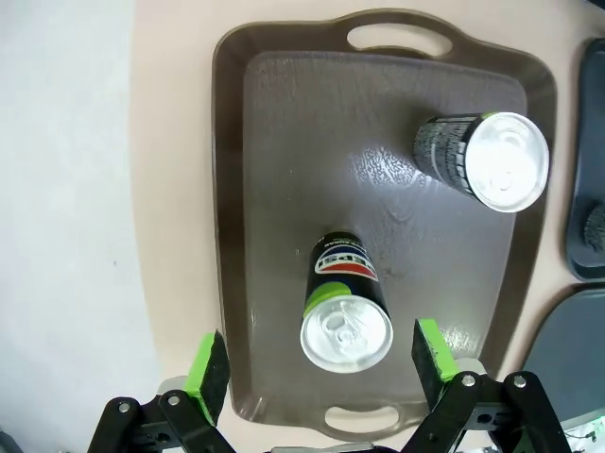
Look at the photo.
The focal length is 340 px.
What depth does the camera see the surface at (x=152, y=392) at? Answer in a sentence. The z-distance from the camera to the surface at (x=152, y=392) is 0.375 meters.
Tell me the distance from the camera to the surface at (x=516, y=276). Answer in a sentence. The depth of the surface at (x=516, y=276) is 0.285 meters.
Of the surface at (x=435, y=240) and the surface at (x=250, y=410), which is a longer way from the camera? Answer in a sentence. Of the surface at (x=435, y=240) and the surface at (x=250, y=410), the camera is farther from the surface at (x=250, y=410).
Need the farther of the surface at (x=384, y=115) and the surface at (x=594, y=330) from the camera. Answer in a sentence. Depth comparison of the surface at (x=384, y=115) and the surface at (x=594, y=330): the farther is the surface at (x=594, y=330).
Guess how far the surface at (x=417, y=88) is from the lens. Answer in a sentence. From the lens, the surface at (x=417, y=88) is about 0.243 meters away.
